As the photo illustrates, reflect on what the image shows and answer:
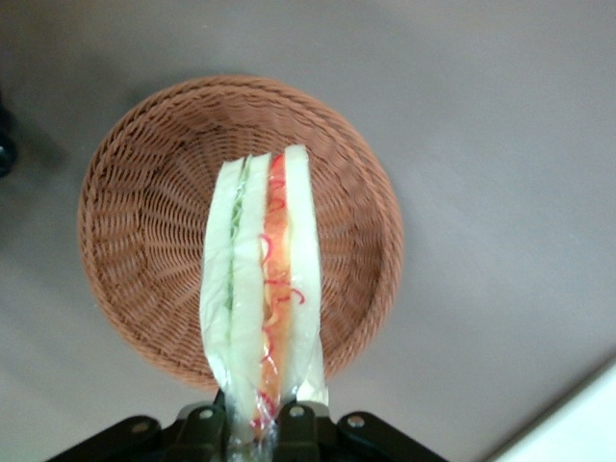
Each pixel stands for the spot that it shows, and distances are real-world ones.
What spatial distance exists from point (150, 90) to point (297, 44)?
0.147 metres

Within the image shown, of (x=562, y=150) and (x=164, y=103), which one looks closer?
(x=164, y=103)

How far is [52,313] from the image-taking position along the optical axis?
1.387 feet

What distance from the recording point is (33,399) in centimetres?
45.3

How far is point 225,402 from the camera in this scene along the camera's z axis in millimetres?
125

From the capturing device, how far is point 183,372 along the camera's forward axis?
363 mm

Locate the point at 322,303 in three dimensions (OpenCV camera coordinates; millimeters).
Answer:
(12, 67, 371)

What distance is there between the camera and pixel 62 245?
0.401 m

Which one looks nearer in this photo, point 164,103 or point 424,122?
point 164,103

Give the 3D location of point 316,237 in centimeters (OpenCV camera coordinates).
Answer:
(0.2, 0.1, 15.9)

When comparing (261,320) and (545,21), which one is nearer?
(261,320)

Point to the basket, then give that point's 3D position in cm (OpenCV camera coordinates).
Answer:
[144, 221], at (-16.6, -1.4, 37.3)

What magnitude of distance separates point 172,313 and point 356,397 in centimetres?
22.1

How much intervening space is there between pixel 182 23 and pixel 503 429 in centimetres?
52.9

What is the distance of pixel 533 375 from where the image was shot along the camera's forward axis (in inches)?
15.35

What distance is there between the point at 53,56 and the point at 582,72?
0.483 m

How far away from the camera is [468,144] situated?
13.47 inches

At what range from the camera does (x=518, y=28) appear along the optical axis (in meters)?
0.317
